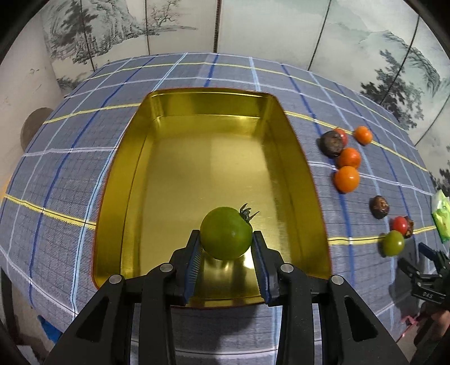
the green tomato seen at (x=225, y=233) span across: 3.4 centimeters
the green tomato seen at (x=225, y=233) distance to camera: 10.6 centimeters
